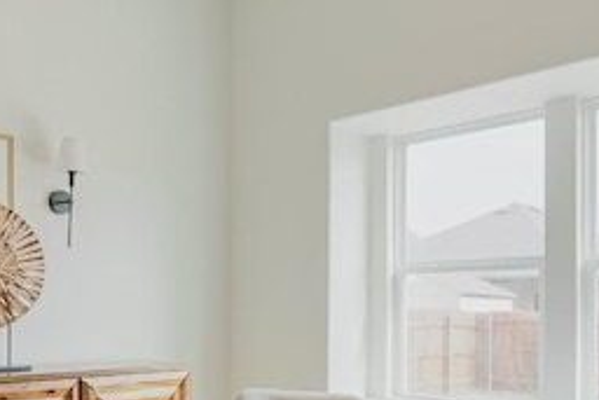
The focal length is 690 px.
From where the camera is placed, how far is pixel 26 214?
330 centimetres

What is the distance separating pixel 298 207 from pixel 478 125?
1036mm

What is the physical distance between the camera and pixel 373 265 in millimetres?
4012

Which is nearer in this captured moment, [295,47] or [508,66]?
[508,66]

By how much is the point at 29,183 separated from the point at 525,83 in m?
2.34

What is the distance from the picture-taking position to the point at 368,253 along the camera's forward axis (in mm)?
4035

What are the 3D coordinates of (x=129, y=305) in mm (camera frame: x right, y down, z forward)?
(-927, 577, 3667)

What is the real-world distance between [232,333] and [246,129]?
4.07 ft

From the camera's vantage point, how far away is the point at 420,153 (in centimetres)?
403

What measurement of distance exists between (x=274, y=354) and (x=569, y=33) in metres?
2.16

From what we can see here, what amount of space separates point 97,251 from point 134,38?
1208 millimetres

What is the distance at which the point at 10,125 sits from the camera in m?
3.31

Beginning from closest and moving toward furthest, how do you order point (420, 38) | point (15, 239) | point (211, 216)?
point (15, 239), point (420, 38), point (211, 216)

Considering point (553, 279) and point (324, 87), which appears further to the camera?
point (324, 87)

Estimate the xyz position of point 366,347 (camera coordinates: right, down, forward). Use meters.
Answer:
(0.38, 0.86, 3.94)

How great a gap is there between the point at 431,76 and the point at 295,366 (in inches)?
65.6

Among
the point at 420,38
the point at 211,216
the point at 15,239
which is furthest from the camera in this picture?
the point at 211,216

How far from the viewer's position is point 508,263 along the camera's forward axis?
3.49m

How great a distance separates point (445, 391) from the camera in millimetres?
3660

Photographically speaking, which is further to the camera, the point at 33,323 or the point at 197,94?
the point at 197,94

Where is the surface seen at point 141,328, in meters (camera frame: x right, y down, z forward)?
(-0.88, 0.71, 3.71)

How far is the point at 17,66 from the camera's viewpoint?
339 centimetres

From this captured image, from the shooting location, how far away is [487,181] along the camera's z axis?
3.69 meters
